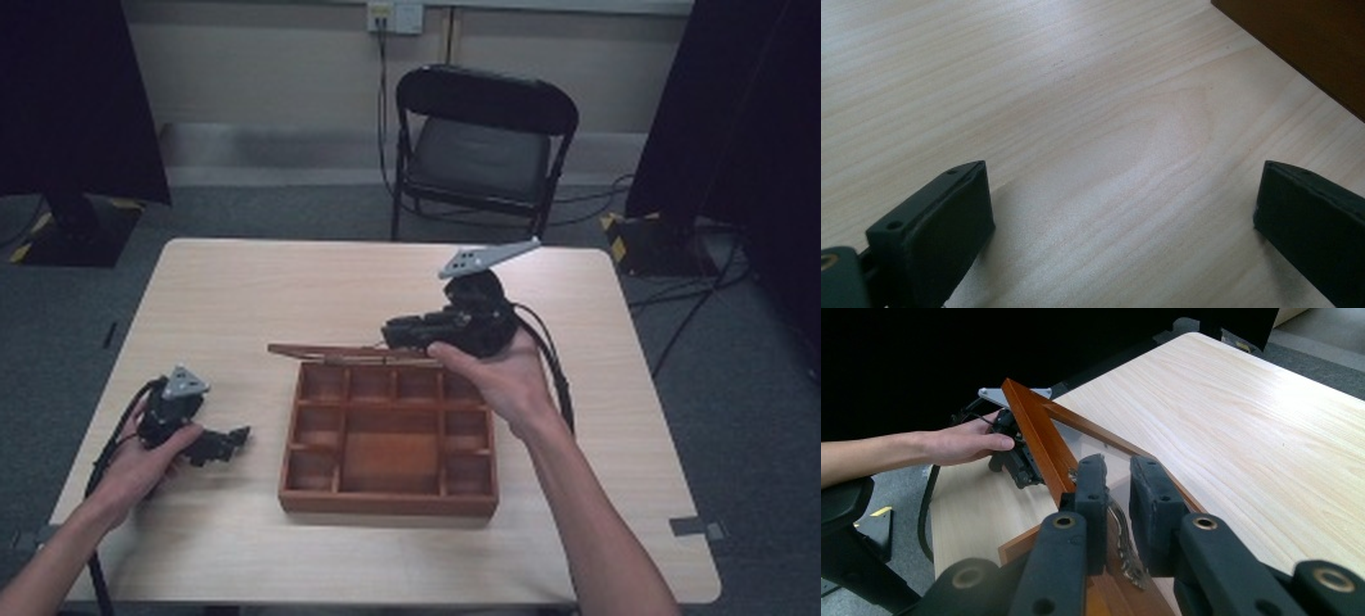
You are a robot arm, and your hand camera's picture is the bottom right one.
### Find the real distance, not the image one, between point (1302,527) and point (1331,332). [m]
Approximately 1.887 m.

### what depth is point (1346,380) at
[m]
Approximately 1.320 m.

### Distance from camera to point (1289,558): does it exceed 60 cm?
No.

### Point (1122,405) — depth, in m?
Approximately 0.487 m.

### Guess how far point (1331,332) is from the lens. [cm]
Approximately 157.0 cm.

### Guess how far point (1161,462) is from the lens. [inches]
Approximately 15.4 in.

